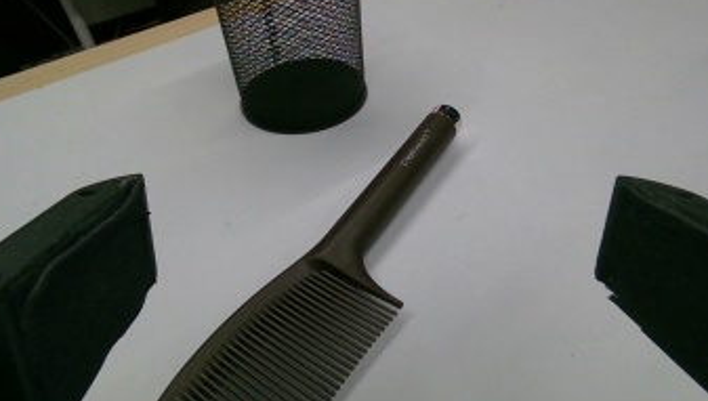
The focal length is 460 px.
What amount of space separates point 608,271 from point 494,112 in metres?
0.20

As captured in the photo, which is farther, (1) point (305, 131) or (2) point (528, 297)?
(1) point (305, 131)

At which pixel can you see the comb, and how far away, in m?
(320, 324), 0.170 m

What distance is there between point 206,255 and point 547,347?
0.474 feet

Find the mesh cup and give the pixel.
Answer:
(288, 32)

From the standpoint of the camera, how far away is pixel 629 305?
0.276ft

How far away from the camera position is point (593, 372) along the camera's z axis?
159mm

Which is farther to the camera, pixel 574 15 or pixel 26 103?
pixel 574 15

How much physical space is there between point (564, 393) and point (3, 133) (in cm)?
34.8

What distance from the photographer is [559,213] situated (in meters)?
0.21

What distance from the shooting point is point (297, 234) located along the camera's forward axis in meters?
0.21

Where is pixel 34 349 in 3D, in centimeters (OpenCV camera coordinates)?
(-4.2, 2.0, 6.0)

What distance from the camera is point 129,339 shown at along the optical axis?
177mm

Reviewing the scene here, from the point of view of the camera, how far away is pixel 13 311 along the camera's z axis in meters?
0.06

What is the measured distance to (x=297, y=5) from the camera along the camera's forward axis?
0.22 meters

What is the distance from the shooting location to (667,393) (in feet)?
0.50

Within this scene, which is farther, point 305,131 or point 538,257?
point 305,131

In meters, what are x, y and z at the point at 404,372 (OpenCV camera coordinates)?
(0.018, 0.061, 0.162)

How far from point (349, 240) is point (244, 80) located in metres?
0.12
